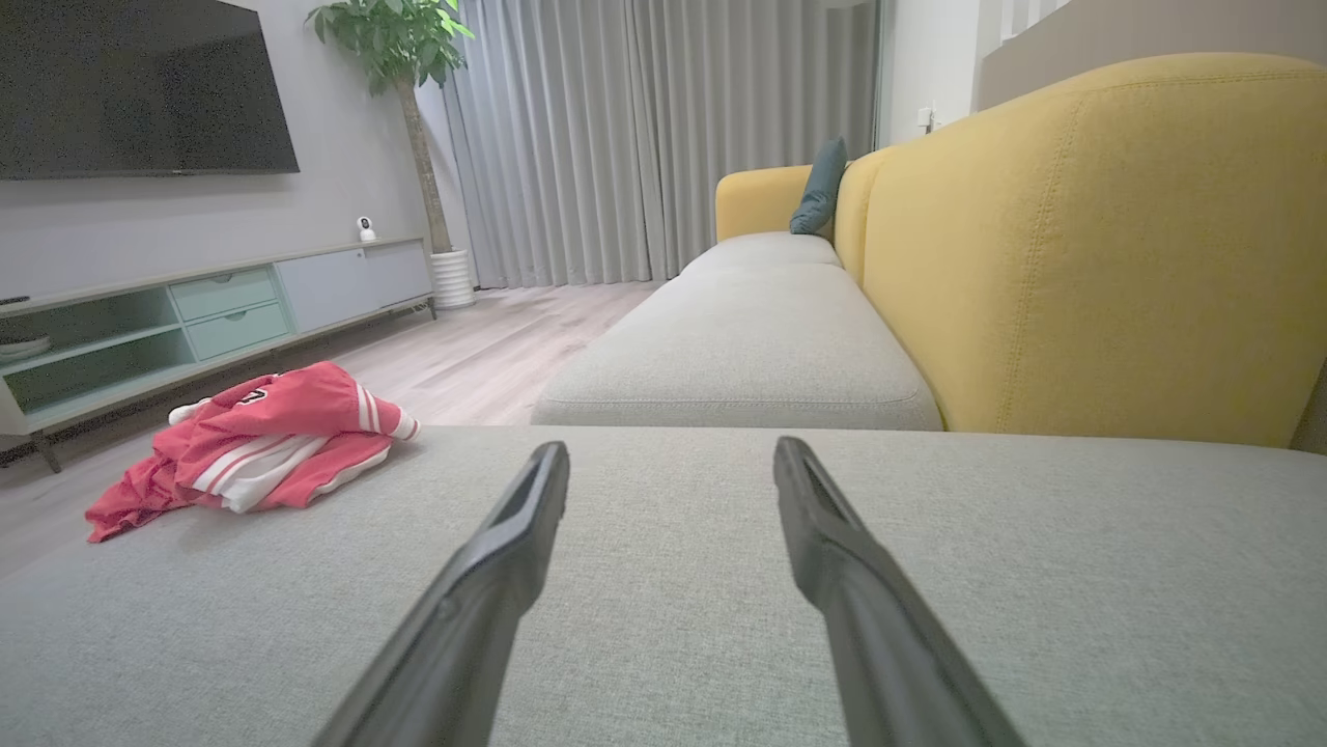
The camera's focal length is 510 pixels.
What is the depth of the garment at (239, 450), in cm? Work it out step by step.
Real size ≈ 25.2 cm
Edge pixels: (122, 479), (404, 412)
Size in pixels = √((404 − 122)² + (479 − 412)²) = 290 px
Distance = focal length × real size / size in pixels = 510 × 25.2 / 290 = 44.3 cm
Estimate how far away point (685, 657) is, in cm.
23.9
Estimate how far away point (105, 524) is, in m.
0.417
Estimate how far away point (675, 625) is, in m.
0.256
